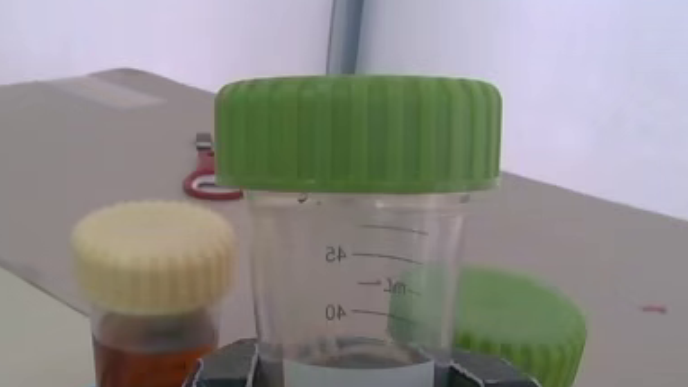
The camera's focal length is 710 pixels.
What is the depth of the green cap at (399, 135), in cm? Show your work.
Actual size ≈ 3.0 cm
Edge pixels: (217, 135), (499, 135)
Apparent size = 499 - 217 = 282 px
Depth = focal length × actual size / apparent size = 710 × 3.0 / 282 = 7.6 cm
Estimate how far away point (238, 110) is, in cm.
7.5
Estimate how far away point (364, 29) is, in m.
0.955
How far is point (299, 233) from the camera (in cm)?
7.7
